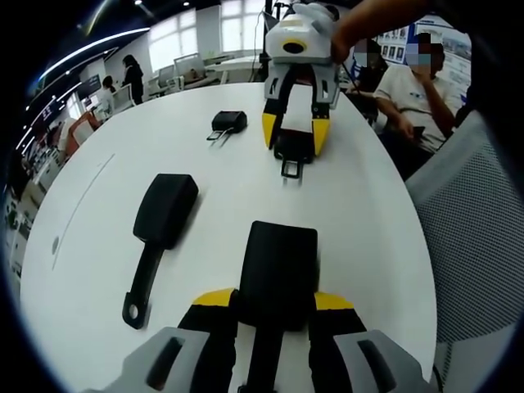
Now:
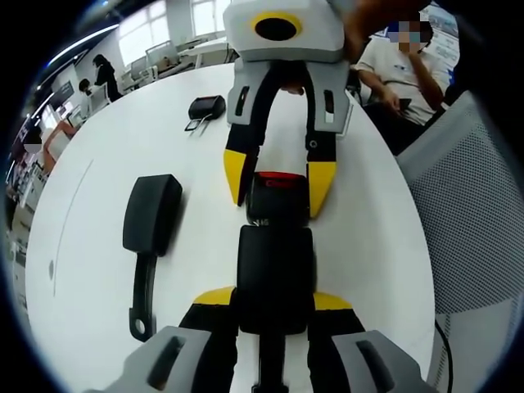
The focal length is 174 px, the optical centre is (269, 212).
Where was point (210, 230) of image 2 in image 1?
[220, 231]
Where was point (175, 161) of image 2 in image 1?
[195, 166]
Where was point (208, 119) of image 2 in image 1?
[229, 133]
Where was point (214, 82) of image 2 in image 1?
[238, 99]
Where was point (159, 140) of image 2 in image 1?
[181, 145]
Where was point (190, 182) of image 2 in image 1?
[206, 187]
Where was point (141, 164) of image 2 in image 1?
[161, 164]
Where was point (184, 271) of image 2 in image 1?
[189, 266]
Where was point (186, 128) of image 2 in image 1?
[208, 138]
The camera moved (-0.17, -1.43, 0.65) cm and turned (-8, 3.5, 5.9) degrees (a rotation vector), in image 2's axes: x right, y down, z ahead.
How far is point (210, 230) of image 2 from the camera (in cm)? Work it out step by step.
Match in image 1: (220, 231)
Lens distortion: small
With the camera's turn undone = (220, 231) rotated by (8, -3.5, -5.9) degrees = (210, 212)
Parallax in y = 212 - 230 = -18 px
Pixels from centre = 212 - 212 = 0 px
Depth = (focal length · move down - pixels from centre · move ahead) / parallax = (174 · (-1.43) - 0 · 0.65) / (-18) = (-248.82 - 0) / (-18) = -248.82 / (-18) = 13.8 cm
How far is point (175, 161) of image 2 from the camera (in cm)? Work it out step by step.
Match in image 1: (195, 166)
Lens distortion: too large to triangulate
Depth ≈ 18.5 cm
